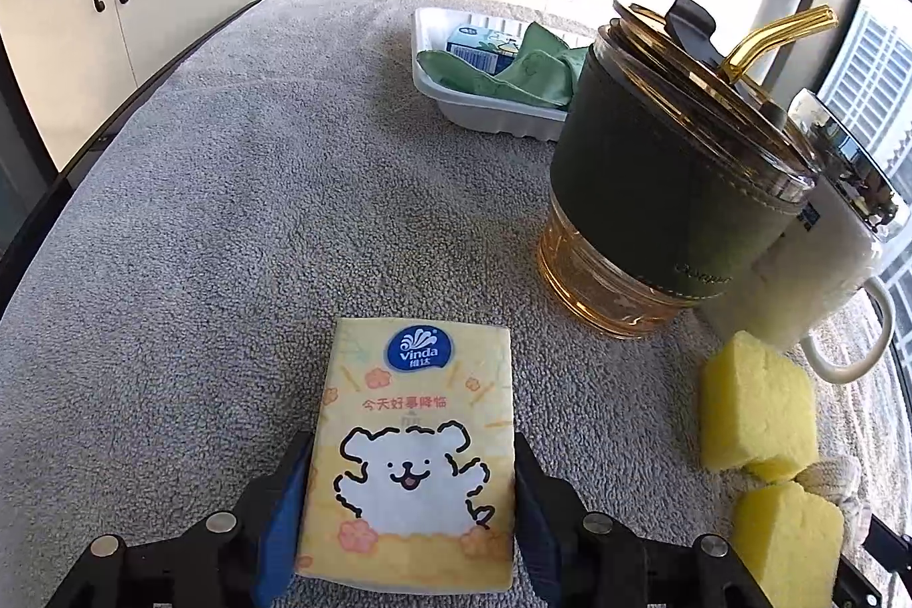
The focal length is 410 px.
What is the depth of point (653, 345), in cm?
15.3
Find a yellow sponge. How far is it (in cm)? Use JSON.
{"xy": [758, 401], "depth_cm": 11.3}
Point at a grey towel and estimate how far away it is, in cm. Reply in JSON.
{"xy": [285, 189], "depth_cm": 17.8}
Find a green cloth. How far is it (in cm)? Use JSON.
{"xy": [542, 75], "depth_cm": 17.8}
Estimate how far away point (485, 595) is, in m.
0.104
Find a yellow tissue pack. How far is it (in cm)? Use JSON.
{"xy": [412, 465], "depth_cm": 9.9}
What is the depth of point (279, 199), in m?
0.174
